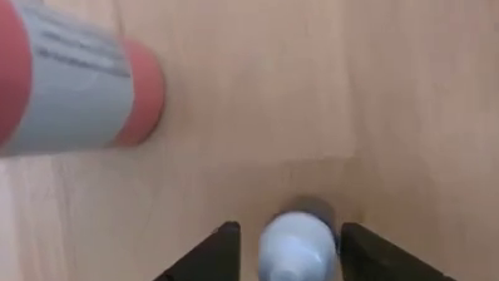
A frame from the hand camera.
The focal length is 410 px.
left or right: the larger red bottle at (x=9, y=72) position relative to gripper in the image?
left
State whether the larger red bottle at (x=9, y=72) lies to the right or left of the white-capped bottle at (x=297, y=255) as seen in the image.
left
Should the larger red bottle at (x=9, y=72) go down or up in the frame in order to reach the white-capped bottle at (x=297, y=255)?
down
